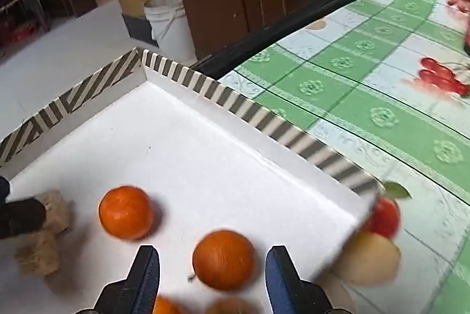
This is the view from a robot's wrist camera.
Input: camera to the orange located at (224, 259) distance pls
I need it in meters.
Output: 0.146 meters
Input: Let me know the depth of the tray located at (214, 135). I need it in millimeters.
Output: 231 millimeters
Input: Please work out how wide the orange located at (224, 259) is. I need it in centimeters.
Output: 3.2 centimeters
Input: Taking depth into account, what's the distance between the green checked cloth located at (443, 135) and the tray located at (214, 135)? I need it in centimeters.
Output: 17.4 centimeters
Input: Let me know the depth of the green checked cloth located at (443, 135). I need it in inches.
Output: 7.8 inches
